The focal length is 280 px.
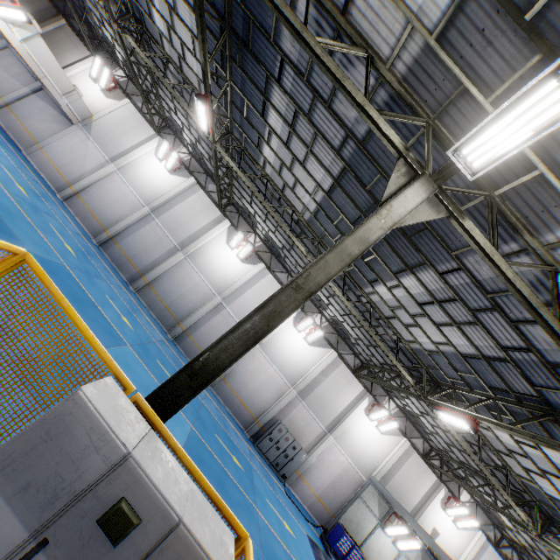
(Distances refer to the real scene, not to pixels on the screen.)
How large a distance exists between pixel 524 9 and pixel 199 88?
12789 millimetres

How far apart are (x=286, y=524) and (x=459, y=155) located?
15403 millimetres

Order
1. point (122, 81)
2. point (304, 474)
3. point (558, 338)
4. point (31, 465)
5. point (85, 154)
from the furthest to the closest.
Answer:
point (122, 81) → point (85, 154) → point (304, 474) → point (558, 338) → point (31, 465)

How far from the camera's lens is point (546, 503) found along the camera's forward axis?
1212 centimetres

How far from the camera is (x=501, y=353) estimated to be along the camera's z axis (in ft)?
27.8

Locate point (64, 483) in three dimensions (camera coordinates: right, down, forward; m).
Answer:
(-1.70, 1.60, 2.21)

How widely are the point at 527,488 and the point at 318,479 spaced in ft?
36.0

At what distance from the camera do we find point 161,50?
13.4 m

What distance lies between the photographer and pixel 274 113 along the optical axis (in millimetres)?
9820

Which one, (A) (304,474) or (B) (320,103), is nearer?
(B) (320,103)

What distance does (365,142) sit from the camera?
7.46 m

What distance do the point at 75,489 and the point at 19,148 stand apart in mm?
25345

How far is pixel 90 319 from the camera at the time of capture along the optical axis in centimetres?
952

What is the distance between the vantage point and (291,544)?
11.3m

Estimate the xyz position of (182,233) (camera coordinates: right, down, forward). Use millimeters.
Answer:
(-6871, -3297, 19719)

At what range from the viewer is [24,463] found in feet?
7.19

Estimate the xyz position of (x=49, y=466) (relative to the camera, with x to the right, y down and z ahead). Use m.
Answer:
(-1.82, 1.48, 2.21)

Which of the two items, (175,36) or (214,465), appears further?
(175,36)

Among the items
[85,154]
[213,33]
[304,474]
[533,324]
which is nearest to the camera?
[533,324]

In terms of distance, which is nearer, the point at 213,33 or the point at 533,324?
the point at 533,324

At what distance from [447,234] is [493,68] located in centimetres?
364

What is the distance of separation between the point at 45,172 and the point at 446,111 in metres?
23.8

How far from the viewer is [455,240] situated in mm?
7172
